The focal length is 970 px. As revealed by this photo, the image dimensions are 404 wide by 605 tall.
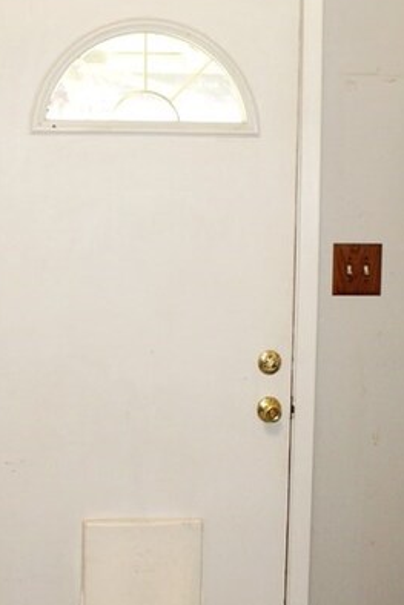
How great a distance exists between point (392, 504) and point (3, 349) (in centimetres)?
116

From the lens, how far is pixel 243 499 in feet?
8.80

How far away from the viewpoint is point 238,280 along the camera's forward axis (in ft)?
8.60

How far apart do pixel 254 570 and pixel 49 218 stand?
112cm

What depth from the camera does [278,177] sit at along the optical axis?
8.57ft

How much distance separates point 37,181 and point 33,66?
297 mm

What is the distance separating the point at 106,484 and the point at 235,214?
808 millimetres

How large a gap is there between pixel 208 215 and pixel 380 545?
3.44 ft

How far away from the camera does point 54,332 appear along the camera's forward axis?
2.57m

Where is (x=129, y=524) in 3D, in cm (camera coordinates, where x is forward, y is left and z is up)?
(263, 20, -60)

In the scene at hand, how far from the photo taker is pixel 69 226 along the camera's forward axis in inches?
100

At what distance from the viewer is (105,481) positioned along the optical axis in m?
2.63

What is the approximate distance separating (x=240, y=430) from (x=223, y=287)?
39cm

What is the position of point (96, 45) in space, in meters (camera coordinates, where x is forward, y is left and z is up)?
(2.52, 0.28, 0.67)

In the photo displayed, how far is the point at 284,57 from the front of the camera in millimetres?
2586

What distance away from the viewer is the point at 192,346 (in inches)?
103

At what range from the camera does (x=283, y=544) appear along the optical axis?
8.91ft

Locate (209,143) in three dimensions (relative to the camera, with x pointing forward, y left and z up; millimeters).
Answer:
(2570, -18, 420)
